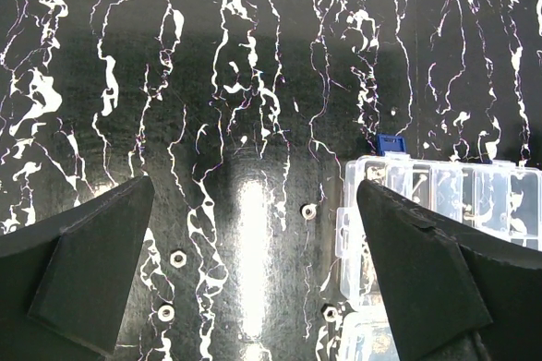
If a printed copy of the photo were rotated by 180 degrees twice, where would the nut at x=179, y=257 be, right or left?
left
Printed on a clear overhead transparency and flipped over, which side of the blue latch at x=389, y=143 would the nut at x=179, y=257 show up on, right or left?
right
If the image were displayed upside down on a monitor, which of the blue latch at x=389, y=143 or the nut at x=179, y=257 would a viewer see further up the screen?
the nut
